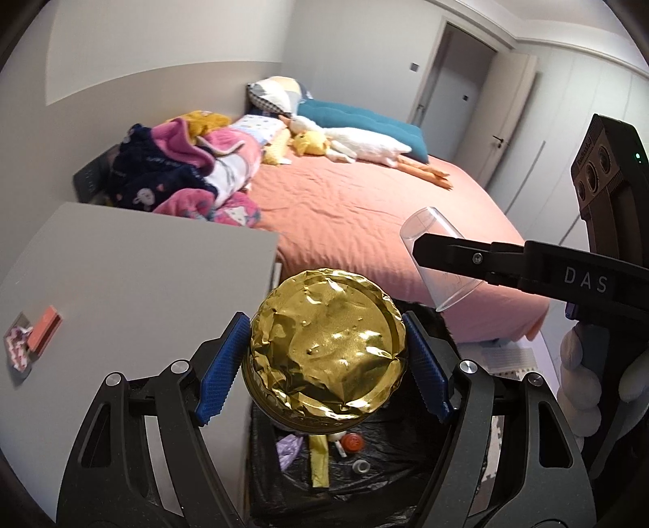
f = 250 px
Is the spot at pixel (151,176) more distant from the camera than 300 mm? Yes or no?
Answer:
yes
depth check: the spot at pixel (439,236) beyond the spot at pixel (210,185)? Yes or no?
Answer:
no
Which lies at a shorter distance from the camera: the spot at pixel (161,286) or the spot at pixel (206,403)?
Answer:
the spot at pixel (206,403)
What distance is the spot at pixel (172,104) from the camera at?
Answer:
616 mm
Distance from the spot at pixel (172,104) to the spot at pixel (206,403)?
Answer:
936 mm
